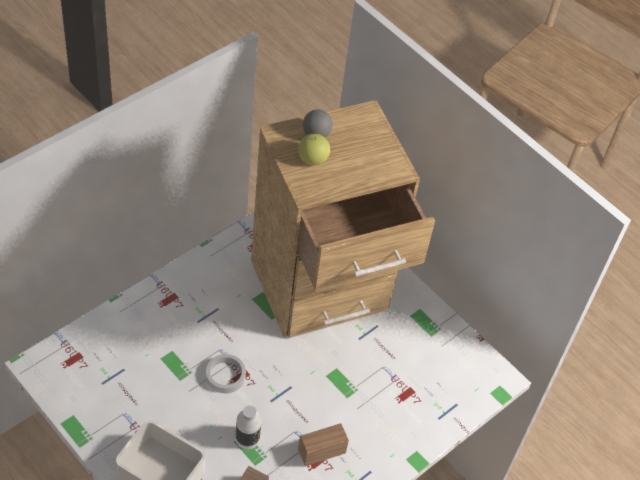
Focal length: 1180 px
Seen from the camera, the bin at pixel (159, 456) lies at a depth of 2.67 m.
The bottle at pixel (248, 428) sits 2.63 m from the camera.
Pixel (24, 30) and pixel (578, 372) sit about 2.46 m from each other.
Measured from the camera, the block at pixel (323, 444) is 2.65 m away.
The distance between the camera and pixel (139, 468) comes out to 2.65 m.
Pixel (354, 322) sits 2.94 m from the camera.
The extra depth of pixel (578, 372) over pixel (333, 272) is 1.32 m.
Between pixel (9, 260) and pixel (24, 30), the one closer to the camera is pixel (9, 260).
